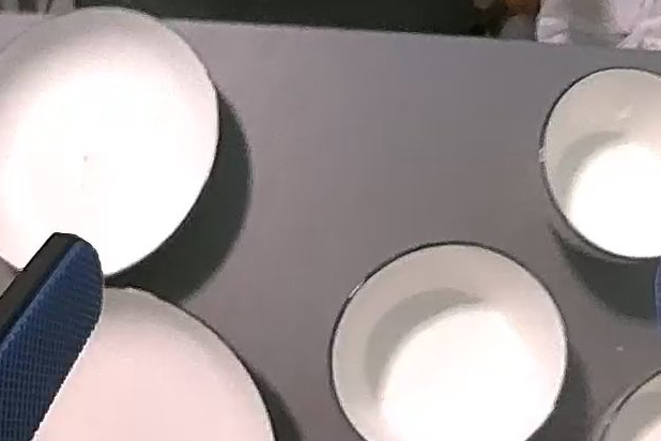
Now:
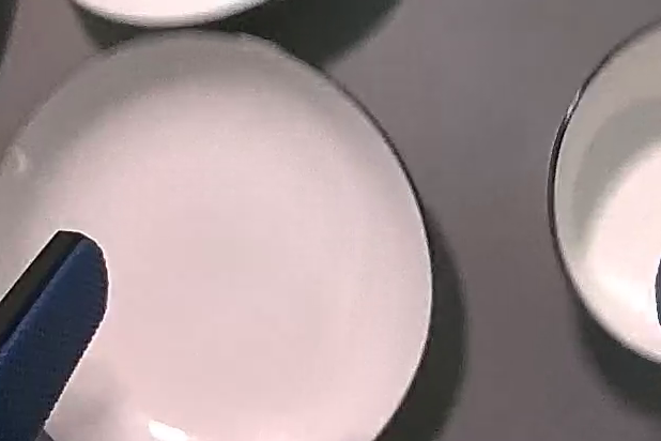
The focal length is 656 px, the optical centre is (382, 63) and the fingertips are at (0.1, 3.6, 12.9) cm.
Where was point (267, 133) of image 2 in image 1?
[150, 349]
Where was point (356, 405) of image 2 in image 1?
out of view
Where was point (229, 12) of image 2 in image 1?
[116, 270]
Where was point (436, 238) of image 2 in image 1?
[276, 406]
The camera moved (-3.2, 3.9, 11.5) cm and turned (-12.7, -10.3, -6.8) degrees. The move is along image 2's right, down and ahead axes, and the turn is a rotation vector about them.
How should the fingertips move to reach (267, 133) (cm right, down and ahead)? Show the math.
Same point in image 1: (150, 349)
Lens distortion: too large to triangulate
Estimated depth ≈ 22.6 cm
Right of the camera = (x - centre x) * depth / focal length = (267 - 382) * 22.6 / 656 = -4.0 cm
Down from the camera = (y - centre y) * depth / focal length = (133 - 63) * 22.6 / 656 = 2.4 cm
From the fingertips = (right, down, depth) - fingertips = (-4.0, 2.4, 22.6) - (0.1, 3.6, 12.9) = (-4.1, -1.2, 9.7) cm
Between the fingers? no
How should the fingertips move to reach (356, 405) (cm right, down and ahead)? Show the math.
Same point in image 1: out of view, so can't triangulate
Estimated depth ≈ 20.2 cm
Right of the camera ≈ -0.9 cm
Down from the camera ≈ 11.7 cm
From the fingertips = (right, down, depth) - fingertips = (-0.9, 11.7, 20.2) - (0.1, 3.6, 12.9) = (-1.0, 8.1, 7.3) cm
Between the fingers? no
